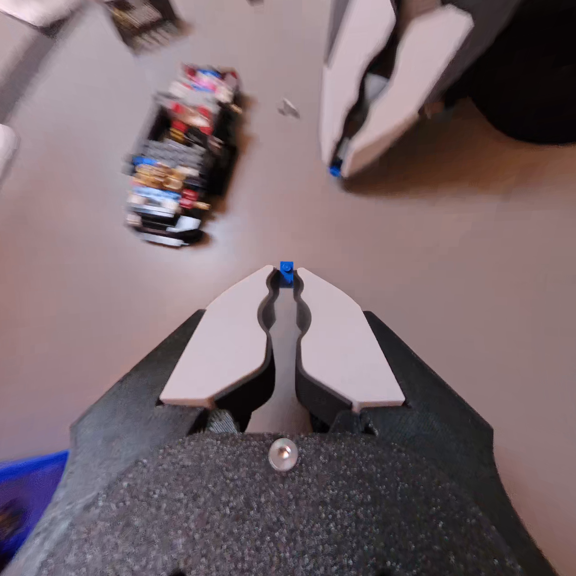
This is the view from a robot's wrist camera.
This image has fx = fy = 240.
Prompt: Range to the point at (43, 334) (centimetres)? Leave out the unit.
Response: 18.1

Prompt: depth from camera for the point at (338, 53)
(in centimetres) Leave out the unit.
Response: 14.8

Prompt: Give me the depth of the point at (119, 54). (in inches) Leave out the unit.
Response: 10.0

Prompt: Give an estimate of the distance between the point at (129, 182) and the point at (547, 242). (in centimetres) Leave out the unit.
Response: 32.8

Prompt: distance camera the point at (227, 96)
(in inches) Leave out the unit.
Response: 7.8

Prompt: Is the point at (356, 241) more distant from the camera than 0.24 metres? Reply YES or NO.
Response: NO

